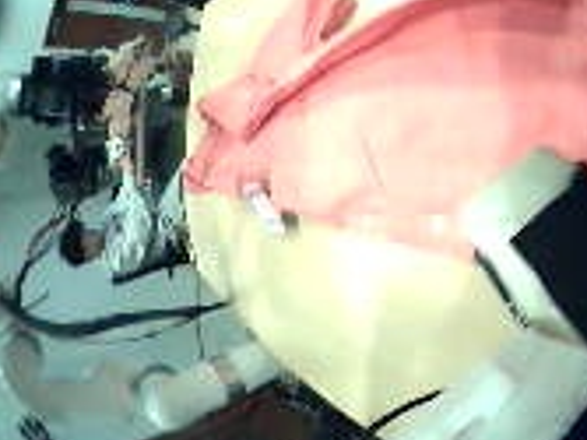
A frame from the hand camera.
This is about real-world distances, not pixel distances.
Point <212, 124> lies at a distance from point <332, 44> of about 277 mm.
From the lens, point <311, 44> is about 277 mm away.
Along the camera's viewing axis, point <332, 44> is 204 mm out.
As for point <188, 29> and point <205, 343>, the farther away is point <205, 343>.
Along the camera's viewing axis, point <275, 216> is 370 mm out.
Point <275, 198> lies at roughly 354 mm from the camera.
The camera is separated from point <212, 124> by 427 mm.
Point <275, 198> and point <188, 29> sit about 1132 mm from each other.
